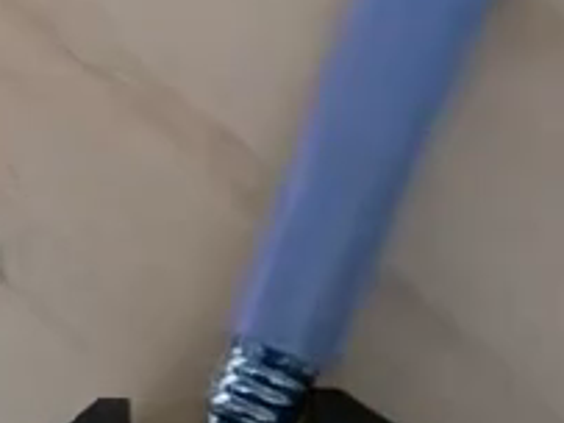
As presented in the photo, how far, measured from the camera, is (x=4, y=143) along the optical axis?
0.098m

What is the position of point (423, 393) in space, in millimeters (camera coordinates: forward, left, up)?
(95, -14, -19)

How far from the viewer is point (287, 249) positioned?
9.1 cm

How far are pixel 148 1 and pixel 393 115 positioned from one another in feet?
0.099

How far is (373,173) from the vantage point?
0.307ft

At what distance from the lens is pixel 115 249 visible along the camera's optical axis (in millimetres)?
96

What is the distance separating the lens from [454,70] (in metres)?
0.099

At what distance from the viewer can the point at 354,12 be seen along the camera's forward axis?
9.9 cm

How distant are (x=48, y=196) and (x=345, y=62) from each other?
3.5 cm

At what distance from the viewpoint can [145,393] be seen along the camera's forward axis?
9.4cm

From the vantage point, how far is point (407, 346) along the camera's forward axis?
0.096 metres

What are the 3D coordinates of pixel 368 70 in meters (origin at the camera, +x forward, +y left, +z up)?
(0.097, -0.008, 0.014)

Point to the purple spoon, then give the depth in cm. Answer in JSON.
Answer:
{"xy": [345, 218], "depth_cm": 9.2}

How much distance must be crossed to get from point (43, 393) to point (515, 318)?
5.0 centimetres
